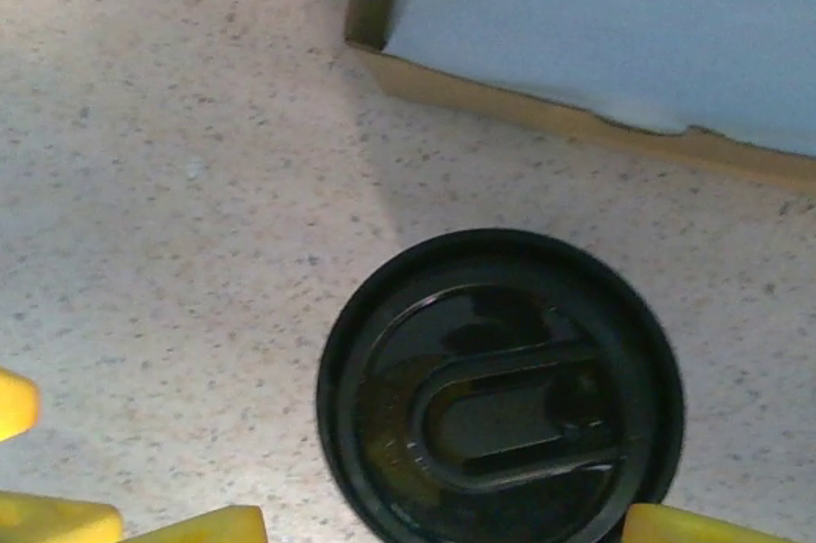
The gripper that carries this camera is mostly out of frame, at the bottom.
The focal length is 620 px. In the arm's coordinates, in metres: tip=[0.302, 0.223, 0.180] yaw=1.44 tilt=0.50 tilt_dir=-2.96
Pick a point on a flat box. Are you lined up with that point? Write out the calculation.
Flat box: pixel (558, 116)
Spot straight below the gripper: (476, 467)
Gap right in the image ≈ 0.022 m
Gap up in the image ≈ 0.105 m
Image right, in the arm's axes = (cos(yaw), sin(yaw)) = (cos(1.44), sin(1.44)) = (0.130, 0.991)
Image up, in the arm's axes = (-sin(yaw), cos(yaw)) = (-0.991, 0.130)
Move = gap right · image right + gap up · image up = 0.022 · (0.130, 0.991) + 0.105 · (-0.991, 0.130) = (-0.101, 0.035) m
Target = tip + move = (0.302, 0.223) + (-0.101, 0.035) = (0.201, 0.258) m
Distance to move = √((-0.101)² + 0.035²) = 0.107 m
Lined up (within 0.02 m)? 0.107 ≥ 0.02, so no
